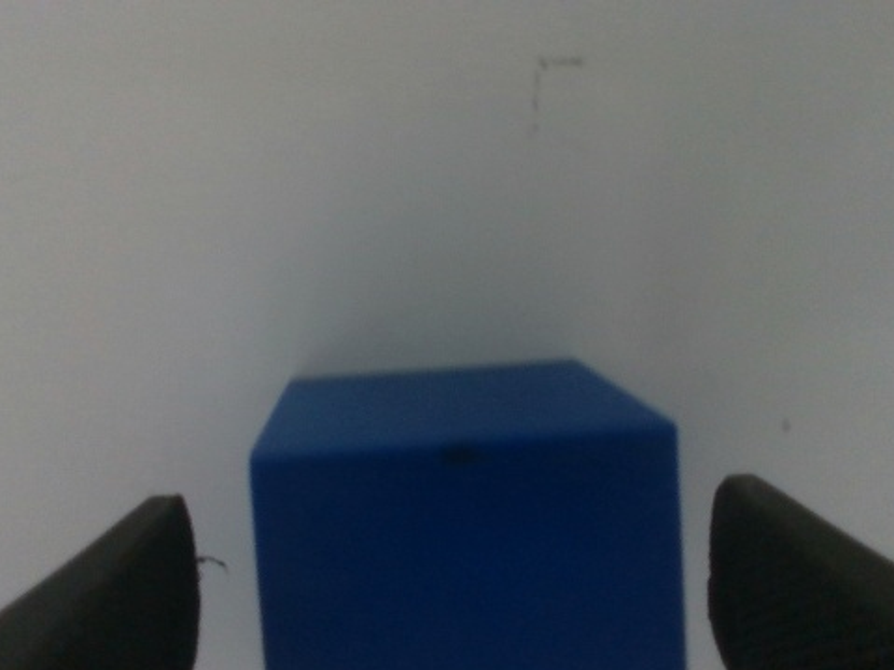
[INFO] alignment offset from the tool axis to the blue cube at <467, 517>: Left 1 millimeter, then up 12 millimeters
